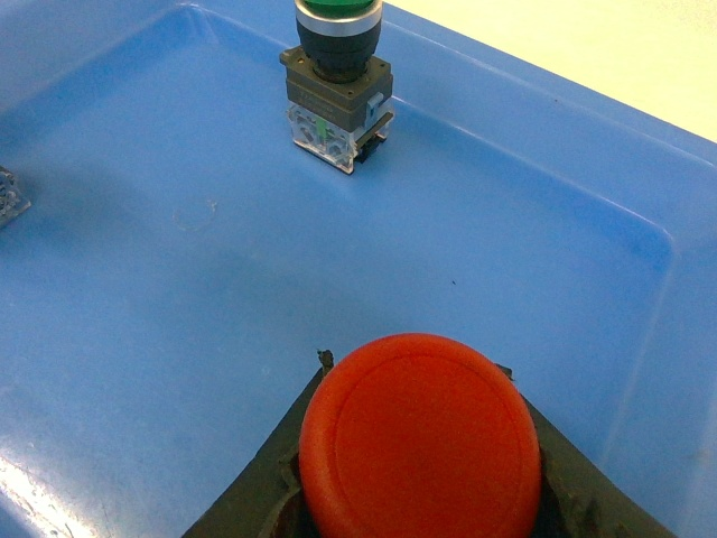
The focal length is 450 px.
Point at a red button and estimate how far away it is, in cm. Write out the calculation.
Location: (419, 439)
Edge pixels: (300, 436), (536, 436)
Apparent size = 536 - 300 = 236 px
True size ≈ 3.8 cm
Distance = focal length × true size / apparent size = 450 × 3.8 / 236 = 7.2 cm
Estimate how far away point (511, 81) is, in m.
0.191
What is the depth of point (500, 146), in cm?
20.7
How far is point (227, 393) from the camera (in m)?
0.149
